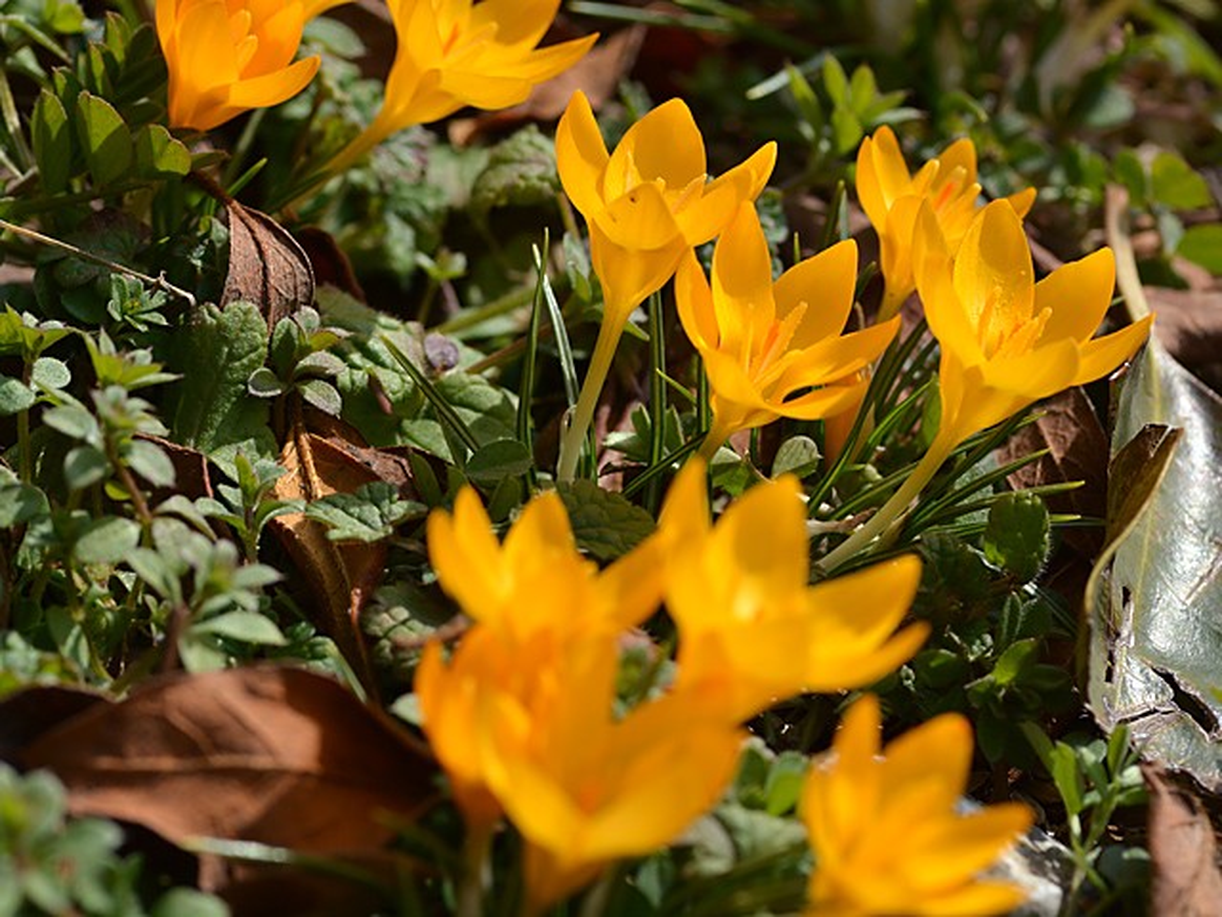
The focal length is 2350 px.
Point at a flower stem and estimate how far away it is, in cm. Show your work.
Position in the image: (587, 400)
Endpoints: (560, 480), (613, 323)
Apparent size = √((613 - 560)² + (480 - 323)²) = 166 px
Actual size ≈ 3.5 cm
Depth = focal length · actual size / apparent size = 2350 · 3.5 / 166 = 49.5 cm
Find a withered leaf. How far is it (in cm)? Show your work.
Position in the image: (241, 759)
Endpoints: (27, 747), (428, 774)
Apparent size = √((428 - 27)² + (774 - 747)²) = 402 px
Actual size ≈ 7.2 cm
Depth = focal length · actual size / apparent size = 2350 · 7.2 / 402 = 42.1 cm
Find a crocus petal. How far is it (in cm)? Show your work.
Position in the image: (995, 270)
Endpoints: (986, 344), (995, 201)
Apparent size = √((995 - 986)² + (344 - 201)²) = 143 px
Actual size ≈ 3.0 cm
Depth = focal length · actual size / apparent size = 2350 · 3.0 / 143 = 49.3 cm
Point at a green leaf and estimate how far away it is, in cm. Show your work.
Position in the image: (220, 379)
Endpoints: (210, 451), (231, 302)
Apparent size = √((231 - 210)² + (451 - 302)²) = 150 px
Actual size ≈ 3.3 cm
Depth = focal length · actual size / apparent size = 2350 · 3.3 / 150 = 51.7 cm
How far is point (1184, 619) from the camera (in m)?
0.530
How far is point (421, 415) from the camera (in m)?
0.538
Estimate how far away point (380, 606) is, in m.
0.477
